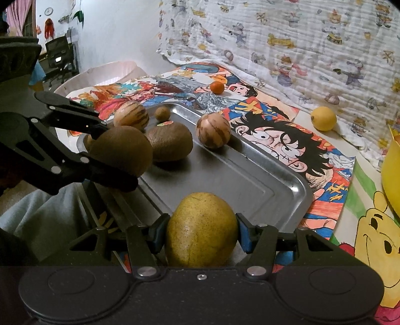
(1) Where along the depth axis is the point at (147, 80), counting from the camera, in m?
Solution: 0.418 m.
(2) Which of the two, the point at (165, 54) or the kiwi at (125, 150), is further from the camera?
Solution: The point at (165, 54).
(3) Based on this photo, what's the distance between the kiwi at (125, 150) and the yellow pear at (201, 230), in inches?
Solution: 3.6 in.
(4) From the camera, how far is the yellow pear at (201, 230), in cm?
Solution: 10.7 cm.
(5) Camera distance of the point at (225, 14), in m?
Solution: 0.388 m.
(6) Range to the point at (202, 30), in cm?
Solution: 48.0 cm.
